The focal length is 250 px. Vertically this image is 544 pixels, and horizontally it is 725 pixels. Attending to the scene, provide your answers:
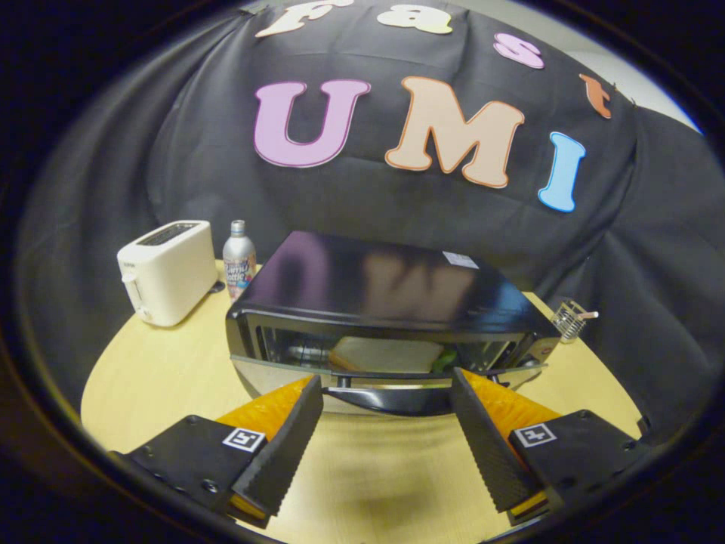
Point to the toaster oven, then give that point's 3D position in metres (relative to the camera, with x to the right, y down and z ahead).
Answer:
(384, 302), at (0.018, 0.029, 0.204)

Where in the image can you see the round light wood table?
(149, 378)

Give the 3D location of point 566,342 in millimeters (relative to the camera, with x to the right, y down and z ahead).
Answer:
(521, 207, 454)

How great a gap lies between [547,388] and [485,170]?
61.9 cm

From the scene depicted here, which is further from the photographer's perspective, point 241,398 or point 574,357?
point 574,357

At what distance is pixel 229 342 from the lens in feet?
0.585

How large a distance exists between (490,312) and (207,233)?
0.518m

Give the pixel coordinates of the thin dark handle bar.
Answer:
[390,401]

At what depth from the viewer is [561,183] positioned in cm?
54.2

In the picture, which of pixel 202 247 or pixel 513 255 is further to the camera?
pixel 513 255

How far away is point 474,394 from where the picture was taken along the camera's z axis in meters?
0.103

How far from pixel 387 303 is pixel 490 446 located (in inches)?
5.96

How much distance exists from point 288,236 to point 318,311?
18.7 centimetres

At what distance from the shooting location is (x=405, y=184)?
590 mm

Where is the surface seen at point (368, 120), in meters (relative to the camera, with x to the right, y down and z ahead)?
(0.001, -0.430, 0.504)

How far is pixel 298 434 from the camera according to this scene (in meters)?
0.087

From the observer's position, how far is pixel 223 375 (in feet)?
0.935

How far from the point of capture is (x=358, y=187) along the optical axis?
59.7cm

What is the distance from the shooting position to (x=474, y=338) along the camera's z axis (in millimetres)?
183

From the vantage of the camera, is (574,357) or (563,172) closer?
(574,357)
